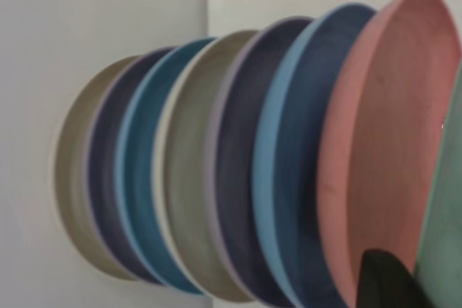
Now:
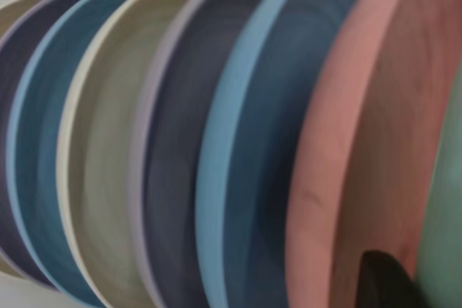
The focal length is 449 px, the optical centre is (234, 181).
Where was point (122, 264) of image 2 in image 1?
[206, 257]
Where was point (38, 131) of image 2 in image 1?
[134, 167]
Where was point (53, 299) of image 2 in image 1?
[150, 297]
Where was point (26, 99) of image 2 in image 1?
[124, 147]
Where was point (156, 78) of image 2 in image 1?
[215, 121]
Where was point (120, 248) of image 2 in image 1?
[203, 245]
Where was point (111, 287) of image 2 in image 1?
[201, 274]
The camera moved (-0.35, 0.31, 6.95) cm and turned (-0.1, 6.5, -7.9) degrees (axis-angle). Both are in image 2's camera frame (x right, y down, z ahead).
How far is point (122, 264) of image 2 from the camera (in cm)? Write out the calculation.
In image 1: (206, 257)
Lens distortion: small
With the camera's turn undone = (206, 257) rotated by (0.1, -6.5, 7.9) degrees = (144, 249)
Parallax in x = 144 - 122 = 22 px
Pixels from centre = 144 - 234 = -90 px
Depth = (focal length * move right - pixels from centre * move ahead) / parallax = (449 * (-0.35) - (-90) * 6.95) / 22 = (-157.15 - (-625.5)) / 22 = 468.35 / 22 = 21.3 cm
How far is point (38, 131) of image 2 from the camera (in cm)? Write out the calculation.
In image 1: (134, 167)
Lens distortion: small
With the camera's turn undone = (134, 167) rotated by (0.1, -6.5, 7.9) degrees = (82, 148)
Parallax in x = 82 - 38 = 44 px
Pixels from centre = 82 - 234 = -152 px
Depth = (focal length * move right - pixels from centre * move ahead) / parallax = (449 * (-0.35) - (-152) * 6.95) / 44 = (-157.15 - (-1056.4)) / 44 = 899.25 / 44 = 20.4 cm
